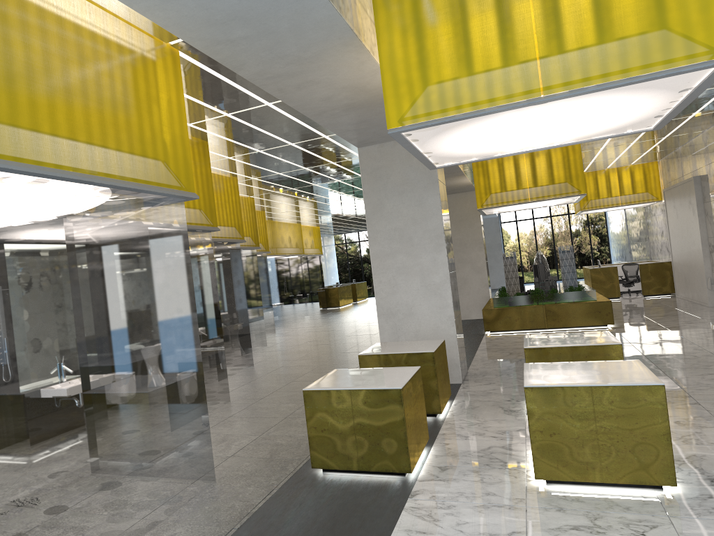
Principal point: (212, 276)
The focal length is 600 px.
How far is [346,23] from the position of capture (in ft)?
21.6

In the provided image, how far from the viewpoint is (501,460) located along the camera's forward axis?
7667 millimetres

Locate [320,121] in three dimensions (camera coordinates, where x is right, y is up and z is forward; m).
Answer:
(1.96, 2.79, 10.72)

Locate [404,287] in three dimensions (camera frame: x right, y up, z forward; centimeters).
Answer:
(422, -24, 1310)

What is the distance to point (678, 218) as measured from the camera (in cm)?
2336

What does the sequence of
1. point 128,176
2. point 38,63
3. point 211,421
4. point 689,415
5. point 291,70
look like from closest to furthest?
point 38,63 → point 128,176 → point 291,70 → point 689,415 → point 211,421

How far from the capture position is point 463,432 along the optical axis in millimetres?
9095

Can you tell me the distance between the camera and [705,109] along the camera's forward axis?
16.0m

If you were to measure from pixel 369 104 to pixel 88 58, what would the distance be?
5.32 meters

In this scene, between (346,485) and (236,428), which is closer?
(346,485)

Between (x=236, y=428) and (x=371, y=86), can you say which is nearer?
(x=371, y=86)

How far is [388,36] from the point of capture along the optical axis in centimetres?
662

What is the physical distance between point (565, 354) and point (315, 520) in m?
5.21

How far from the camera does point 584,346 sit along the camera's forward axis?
352 inches

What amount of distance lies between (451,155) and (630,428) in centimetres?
423

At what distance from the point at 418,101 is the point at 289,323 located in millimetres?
27534

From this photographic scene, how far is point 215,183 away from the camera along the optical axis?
1720cm

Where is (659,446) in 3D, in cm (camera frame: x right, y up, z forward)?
(459, -174, 612)

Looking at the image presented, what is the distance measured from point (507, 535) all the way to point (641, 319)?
17846 millimetres

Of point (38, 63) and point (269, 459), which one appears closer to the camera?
point (38, 63)

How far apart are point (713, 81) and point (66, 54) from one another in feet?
21.3

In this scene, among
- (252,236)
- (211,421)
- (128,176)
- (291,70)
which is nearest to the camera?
(128,176)

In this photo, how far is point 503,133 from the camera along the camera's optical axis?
749cm
